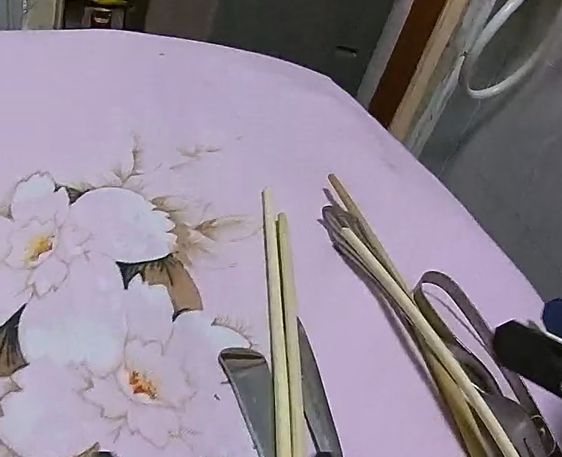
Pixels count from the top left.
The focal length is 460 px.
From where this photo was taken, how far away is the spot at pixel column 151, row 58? 0.34 meters
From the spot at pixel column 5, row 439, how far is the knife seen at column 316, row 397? 0.11 meters
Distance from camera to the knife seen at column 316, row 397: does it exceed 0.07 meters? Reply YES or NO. YES
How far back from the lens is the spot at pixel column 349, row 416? 0.15 meters
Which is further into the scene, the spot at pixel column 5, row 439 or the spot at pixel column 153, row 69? The spot at pixel column 153, row 69
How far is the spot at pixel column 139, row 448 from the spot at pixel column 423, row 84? 0.91 meters
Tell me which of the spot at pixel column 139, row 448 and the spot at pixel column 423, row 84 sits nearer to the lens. The spot at pixel column 139, row 448
